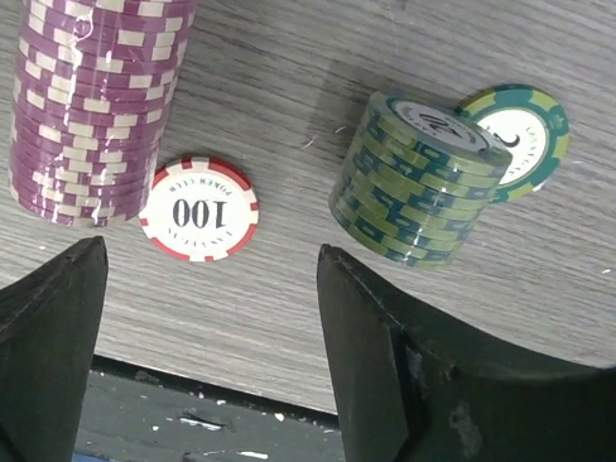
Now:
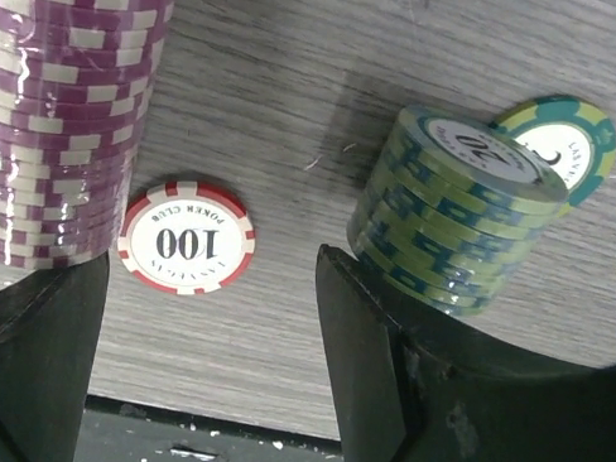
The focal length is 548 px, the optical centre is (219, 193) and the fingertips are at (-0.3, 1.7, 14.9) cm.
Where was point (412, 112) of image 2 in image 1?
[385, 94]
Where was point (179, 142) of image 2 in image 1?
[195, 121]
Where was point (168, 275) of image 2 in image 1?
[182, 243]
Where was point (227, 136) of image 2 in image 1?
[235, 118]
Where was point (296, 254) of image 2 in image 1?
[294, 227]
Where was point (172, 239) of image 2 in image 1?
[186, 209]
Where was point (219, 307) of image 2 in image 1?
[226, 276]
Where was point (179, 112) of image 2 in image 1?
[195, 96]
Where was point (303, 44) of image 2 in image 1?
[299, 38]
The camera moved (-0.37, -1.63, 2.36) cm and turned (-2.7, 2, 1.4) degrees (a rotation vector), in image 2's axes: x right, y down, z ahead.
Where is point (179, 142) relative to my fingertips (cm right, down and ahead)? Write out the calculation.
Same point in image 1: (195, 121)
Lens distortion: small
Without the rotation = (195, 121) rotated by (2.7, -2, -1.4) degrees = (173, 95)
Disparity in y = 95 - 142 = -47 px
Pixels from centre = 95 - 193 = -98 px
Depth = (focal length × move down - pixels from centre × move ahead) / disparity = (548 × (-1.63) - (-98) × 2.36) / (-47) = (-893.24 - (-231.28)) / (-47) = -661.96 / (-47) = 14.1 cm
Right of the camera = (x - centre x) × depth / focal length = (179 - 219) × 14.1 / 548 = -1.0 cm
Down from the camera = (y - centre y) × depth / focal length = (142 - 193) × 14.1 / 548 = -1.3 cm
Offset = (right, down, depth) - fingertips = (-1.0, -1.3, 14.1) - (-0.3, 1.7, 14.9) = (-0.7, -3.0, -0.8) cm
Is that point where the fingertips would close? no
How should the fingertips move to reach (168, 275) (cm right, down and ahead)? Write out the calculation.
Same point in image 1: (182, 243)
Lens distortion: small
Without the rotation = (182, 243) rotated by (2.7, -2, -1.4) degrees = (164, 218)
Disparity in y = 218 - 275 = -57 px
Pixels from centre = 218 - 193 = 25 px
Depth = (focal length × move down - pixels from centre × move ahead) / disparity = (548 × (-1.63) - 25 × 2.36) / (-57) = (-893.24 - 59) / (-57) = -952.24 / (-57) = 16.7 cm
Right of the camera = (x - centre x) × depth / focal length = (168 - 219) × 16.7 / 548 = -1.6 cm
Down from the camera = (y - centre y) × depth / focal length = (275 - 193) × 16.7 / 548 = 2.5 cm
Offset = (right, down, depth) - fingertips = (-1.6, 2.5, 16.7) - (-0.3, 1.7, 14.9) = (-1.3, 0.8, 1.8) cm
Is that point where the fingertips would close? no
